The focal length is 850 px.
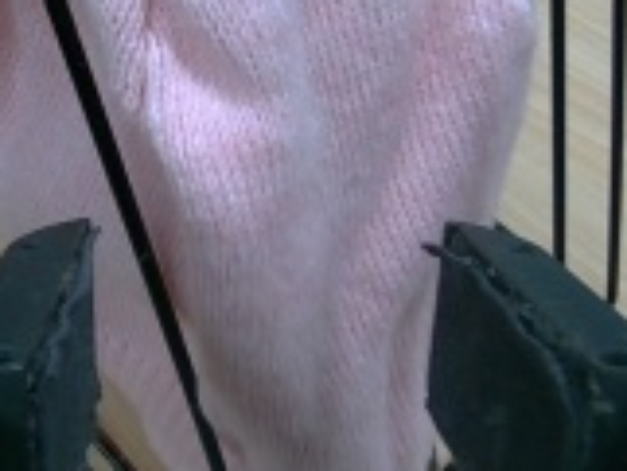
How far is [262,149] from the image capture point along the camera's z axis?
133 mm

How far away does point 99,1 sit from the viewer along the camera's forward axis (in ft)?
0.40

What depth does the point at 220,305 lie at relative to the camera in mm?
143

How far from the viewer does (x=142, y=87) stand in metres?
0.13

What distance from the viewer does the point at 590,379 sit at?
0.238 feet

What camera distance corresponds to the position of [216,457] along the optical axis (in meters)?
0.17

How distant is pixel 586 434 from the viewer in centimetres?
7.1

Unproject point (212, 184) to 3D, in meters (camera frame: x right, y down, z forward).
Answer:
(-0.016, -0.008, 0.131)

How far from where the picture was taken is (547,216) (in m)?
0.32

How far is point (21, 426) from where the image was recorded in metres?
0.07
